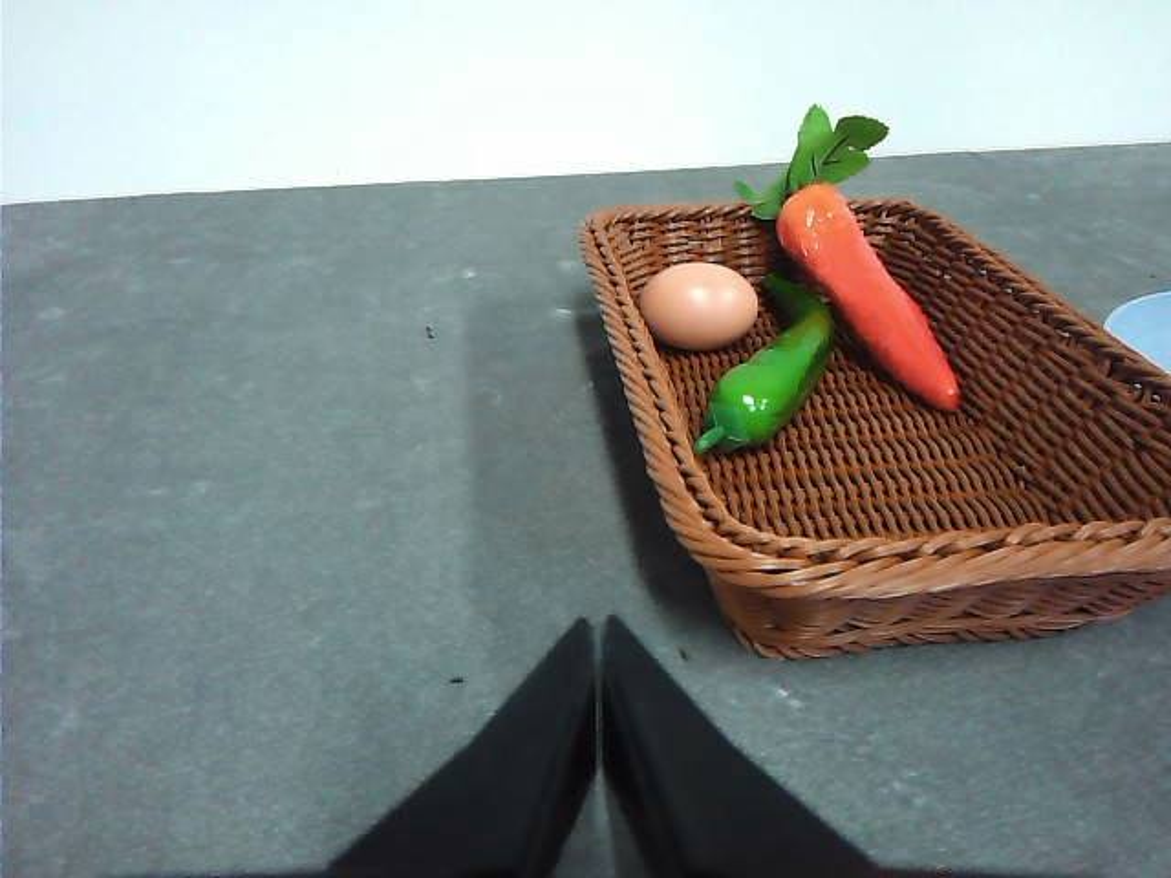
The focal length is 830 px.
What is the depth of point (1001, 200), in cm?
68.0
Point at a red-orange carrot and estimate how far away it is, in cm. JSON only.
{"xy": [818, 233], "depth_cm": 41.9}
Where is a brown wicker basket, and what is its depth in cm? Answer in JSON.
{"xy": [891, 520], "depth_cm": 31.8}
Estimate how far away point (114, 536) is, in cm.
32.5
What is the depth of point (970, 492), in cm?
33.3
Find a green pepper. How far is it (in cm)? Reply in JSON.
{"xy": [754, 401], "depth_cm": 33.5}
